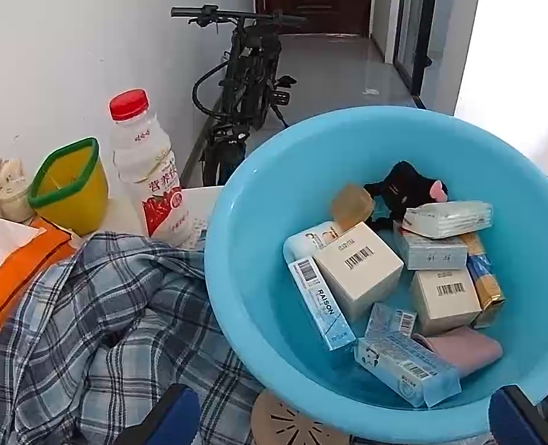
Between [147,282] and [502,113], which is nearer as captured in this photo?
[147,282]

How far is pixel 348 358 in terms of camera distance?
0.928ft

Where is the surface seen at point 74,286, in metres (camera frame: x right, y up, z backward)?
(-0.185, -0.049, -0.306)

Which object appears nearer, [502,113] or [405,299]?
[405,299]

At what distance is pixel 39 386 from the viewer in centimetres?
25.3

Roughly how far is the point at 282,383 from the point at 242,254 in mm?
111

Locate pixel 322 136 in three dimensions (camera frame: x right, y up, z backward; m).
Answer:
(0.042, 0.080, -0.344)

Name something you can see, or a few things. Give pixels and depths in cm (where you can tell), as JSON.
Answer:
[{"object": "blue basin", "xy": [255, 249], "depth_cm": 30.5}, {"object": "bicycle", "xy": [242, 80]}, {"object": "plaid shirt", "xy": [104, 333], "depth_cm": 29.5}, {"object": "orange tissue box", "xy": [13, 266]}, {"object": "red-capped milk bottle", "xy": [145, 165], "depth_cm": 37.7}, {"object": "round tan disc", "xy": [300, 435], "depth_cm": 24.8}]

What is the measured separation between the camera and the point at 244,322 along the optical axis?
0.229m

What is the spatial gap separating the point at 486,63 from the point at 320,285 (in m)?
1.333

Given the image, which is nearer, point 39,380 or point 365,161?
point 39,380

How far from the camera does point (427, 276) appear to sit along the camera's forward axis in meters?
0.296

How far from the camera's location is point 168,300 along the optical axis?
32.0cm

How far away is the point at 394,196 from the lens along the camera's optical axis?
1.150 feet

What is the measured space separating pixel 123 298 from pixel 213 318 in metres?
0.084

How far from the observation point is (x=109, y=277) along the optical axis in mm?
313

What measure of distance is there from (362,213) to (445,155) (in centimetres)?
10.4

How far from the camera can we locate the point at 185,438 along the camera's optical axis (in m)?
0.091
